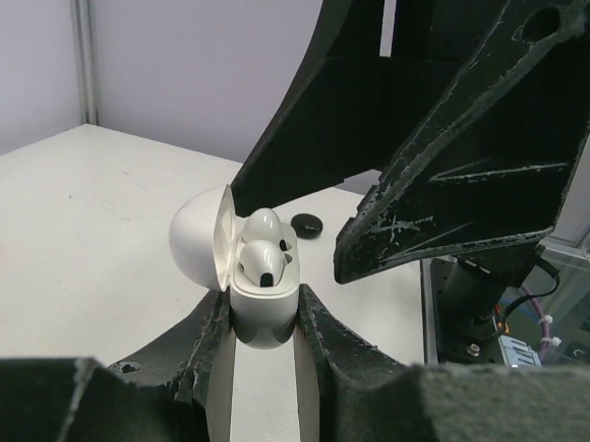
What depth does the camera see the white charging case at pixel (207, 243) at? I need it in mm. 110 millimetres.
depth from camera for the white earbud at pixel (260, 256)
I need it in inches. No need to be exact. 5 inches.
